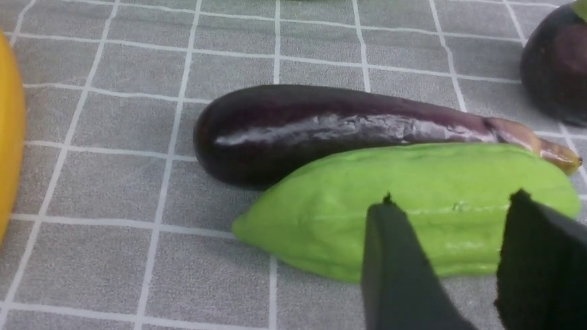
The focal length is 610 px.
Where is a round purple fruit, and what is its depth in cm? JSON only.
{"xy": [577, 71], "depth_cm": 28.3}
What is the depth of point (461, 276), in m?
0.244
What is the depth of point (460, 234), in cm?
21.4
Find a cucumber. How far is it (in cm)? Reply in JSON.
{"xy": [333, 204], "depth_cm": 21.2}
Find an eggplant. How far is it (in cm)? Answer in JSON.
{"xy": [333, 127], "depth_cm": 23.9}
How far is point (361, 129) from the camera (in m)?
0.240
